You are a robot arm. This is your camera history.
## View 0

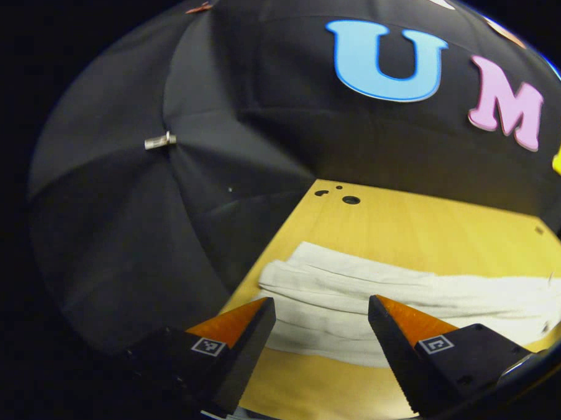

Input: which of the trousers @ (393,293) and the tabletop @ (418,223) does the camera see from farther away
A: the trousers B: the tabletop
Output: B: the tabletop
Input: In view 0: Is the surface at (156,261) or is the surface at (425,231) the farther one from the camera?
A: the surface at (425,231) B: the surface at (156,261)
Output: B: the surface at (156,261)
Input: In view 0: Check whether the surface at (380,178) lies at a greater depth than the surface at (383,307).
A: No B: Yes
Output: B: Yes
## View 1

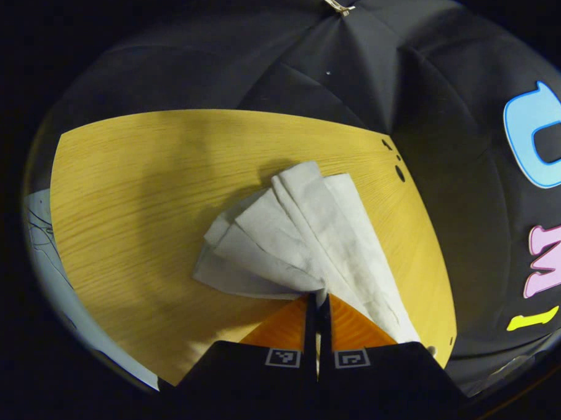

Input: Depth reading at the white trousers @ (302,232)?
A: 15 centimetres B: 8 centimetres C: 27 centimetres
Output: A: 15 centimetres
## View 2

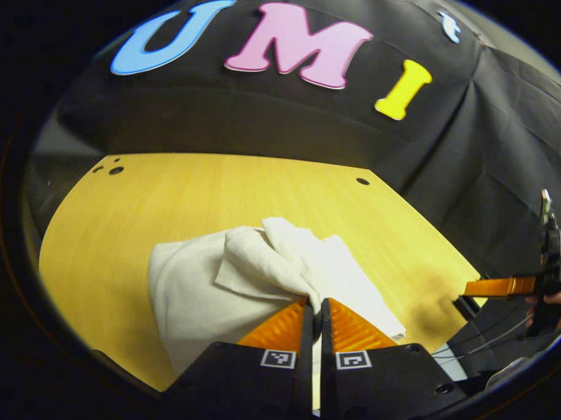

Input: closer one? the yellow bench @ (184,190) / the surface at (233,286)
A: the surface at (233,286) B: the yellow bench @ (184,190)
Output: A: the surface at (233,286)
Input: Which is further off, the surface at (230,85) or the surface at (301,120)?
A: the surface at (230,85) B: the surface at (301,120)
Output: B: the surface at (301,120)
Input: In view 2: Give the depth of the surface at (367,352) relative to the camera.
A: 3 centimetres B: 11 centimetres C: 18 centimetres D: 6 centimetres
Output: D: 6 centimetres
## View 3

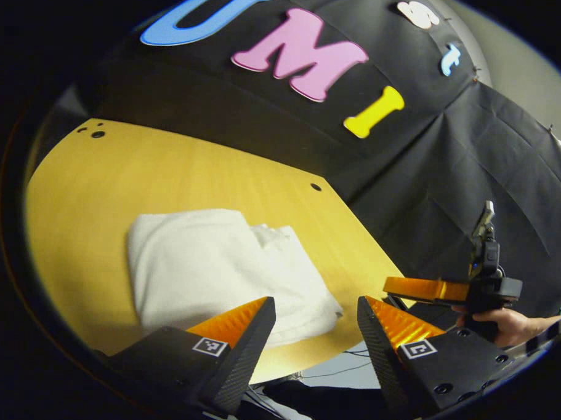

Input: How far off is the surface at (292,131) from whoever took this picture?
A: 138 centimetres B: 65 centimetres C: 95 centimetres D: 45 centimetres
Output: B: 65 centimetres
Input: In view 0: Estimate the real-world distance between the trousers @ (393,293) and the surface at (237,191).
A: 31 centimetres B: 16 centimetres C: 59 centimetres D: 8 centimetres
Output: C: 59 centimetres
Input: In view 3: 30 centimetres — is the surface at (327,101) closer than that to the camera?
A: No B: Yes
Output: A: No
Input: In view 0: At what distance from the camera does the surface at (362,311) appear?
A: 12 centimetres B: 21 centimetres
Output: B: 21 centimetres
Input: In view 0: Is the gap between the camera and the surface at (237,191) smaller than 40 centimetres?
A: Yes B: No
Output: B: No
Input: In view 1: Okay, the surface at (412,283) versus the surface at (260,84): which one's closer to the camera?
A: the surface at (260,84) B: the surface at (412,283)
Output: B: the surface at (412,283)
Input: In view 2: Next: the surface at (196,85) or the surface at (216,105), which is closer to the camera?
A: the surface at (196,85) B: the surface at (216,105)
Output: A: the surface at (196,85)
